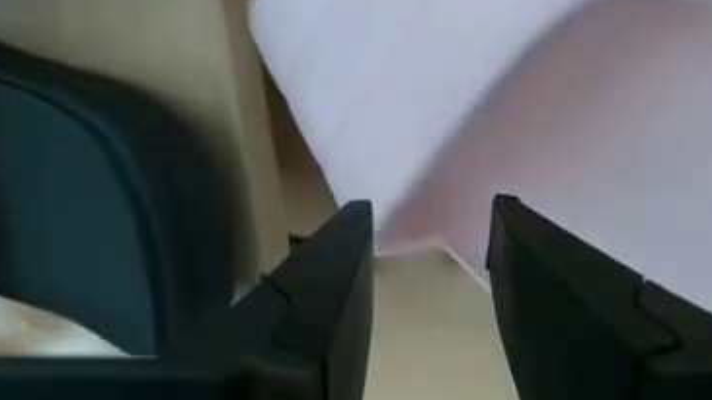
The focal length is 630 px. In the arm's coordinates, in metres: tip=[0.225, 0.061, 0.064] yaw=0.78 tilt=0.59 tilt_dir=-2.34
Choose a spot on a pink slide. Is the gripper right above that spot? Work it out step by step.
Pink slide: pixel (517, 51)
Going straight down, the gripper lands at: (555, 107)
Gap right in the picture ≈ 0.006 m, ignoring height (the point only appears left of the landing spot because of the viewpoint)
Gap up in the picture ≈ 0.026 m
Picture right, in the arm's axes = (cos(yaw), sin(yaw)) = (cos(0.78), sin(0.78)) = (0.711, 0.703)
Picture up, in the arm's axes = (-sin(yaw), cos(yaw)) = (-0.703, 0.711)
Move = gap right × picture right + gap up × picture up = 0.006 × (0.711, 0.703) + 0.026 × (-0.703, 0.711) = (-0.014, 0.023) m
Goal = tip + move = (0.225, 0.061) + (-0.014, 0.023) = (0.211, 0.084) m
Distance to move = √((-0.014)² + 0.023²) = 0.027 m
Lined up (within 0.02 m)? 0.027 ≥ 0.02, so no
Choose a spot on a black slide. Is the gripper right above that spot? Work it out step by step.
Black slide: pixel (49, 184)
Going straight down, the gripper lands at: (555, 107)
Gap right in the picture ≈ -0.129 m
Gap up in the picture ≈ -0.033 m
Picture right, in the arm's axes = (cos(yaw), sin(yaw)) = (cos(0.78), sin(0.78)) = (0.711, 0.703)
Picture up, in the arm's axes = (-sin(yaw), cos(yaw)) = (-0.703, 0.711)
Move = gap right × picture right + gap up × picture up = -0.129 × (0.711, 0.703) + (-0.033) × (-0.703, 0.711) = (-0.069, -0.114) m
Goal = tip + move = (0.225, 0.061) + (-0.069, -0.114) = (0.156, -0.053) m
Distance to move = √((-0.069)² + (-0.114)²) = 0.133 m
Lined up (within 0.02 m)? 0.133 ≥ 0.02, so no
